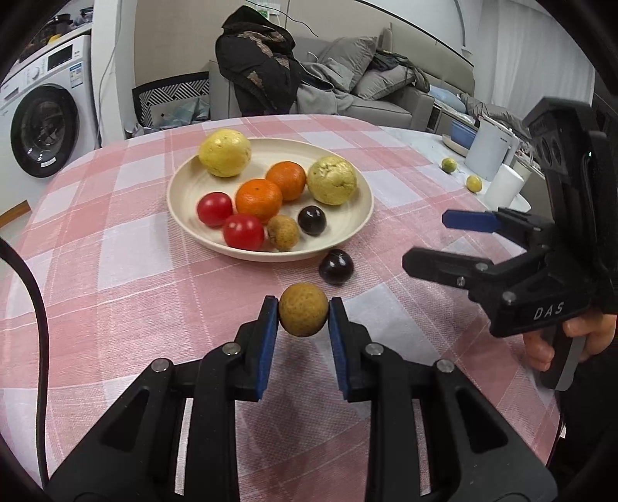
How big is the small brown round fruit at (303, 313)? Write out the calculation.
True span ≈ 2.8 cm
Edge pixels: (303, 282), (303, 337)
Span in pixels = 337 − 282 = 55 px
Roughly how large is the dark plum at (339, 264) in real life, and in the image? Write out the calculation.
True span ≈ 2.5 cm
Edge pixels: (324, 280), (349, 255)
Span in pixels = √((349 − 324)² + (280 − 255)²) = 35 px
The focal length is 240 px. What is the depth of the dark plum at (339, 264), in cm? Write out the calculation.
Depth = focal length × true span ÷ span in pixels = 240 × 2.5 ÷ 35 = 17.1 cm
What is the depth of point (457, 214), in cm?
18.8
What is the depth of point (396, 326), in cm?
15.3
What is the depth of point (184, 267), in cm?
16.4
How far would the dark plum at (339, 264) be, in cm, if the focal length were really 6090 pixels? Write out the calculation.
Depth = focal length × true span ÷ span in pixels = 6090 × 2.5 ÷ 35 = 435.0 cm
